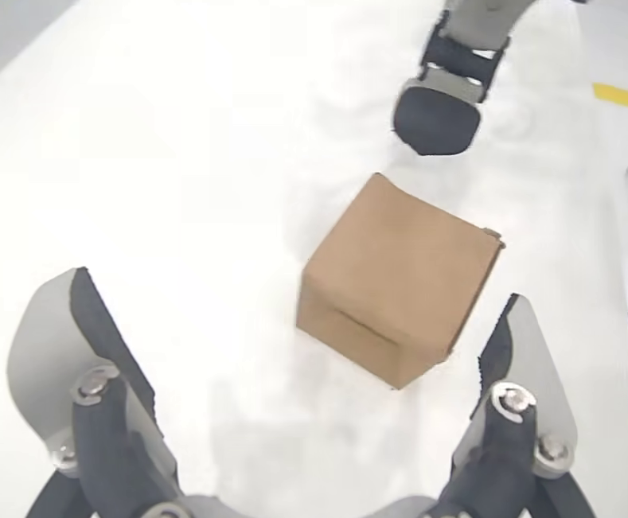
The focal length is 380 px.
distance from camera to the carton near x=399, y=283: 19.5 cm
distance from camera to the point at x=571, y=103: 41.2 cm
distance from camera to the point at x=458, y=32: 23.7 cm
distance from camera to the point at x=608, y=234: 32.6 cm
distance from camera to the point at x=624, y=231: 107.6 cm
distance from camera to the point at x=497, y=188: 34.1 cm
